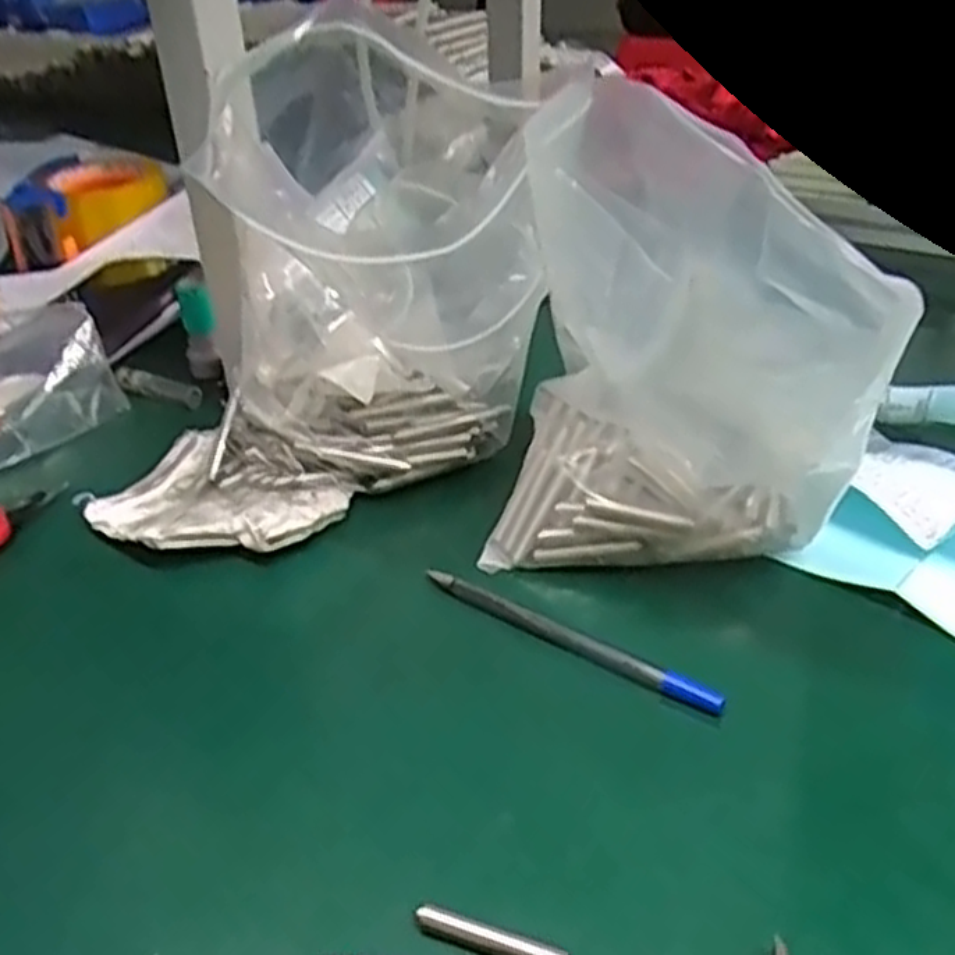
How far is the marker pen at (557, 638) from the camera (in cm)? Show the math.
Opposite edges: (427, 576), (724, 708)
True size parallel to the image plane ~ 13.5 cm
Apparent size = sqrt((724 - 427)**2 + (708 - 576)**2) = 325 px
Focal length ~ 1010 px
Distance from the camera = focal length * true size / apparent size = 1010 * 13.5 / 325 = 42.0 cm
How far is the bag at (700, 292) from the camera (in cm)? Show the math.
Opposite edges: (620, 73), (620, 565)
True size parallel to the image plane ~ 20.3 cm
Apparent size = 565 - 73 = 492 px
Distance from the camera = focal length * true size / apparent size = 1010 * 20.3 / 492 = 41.7 cm
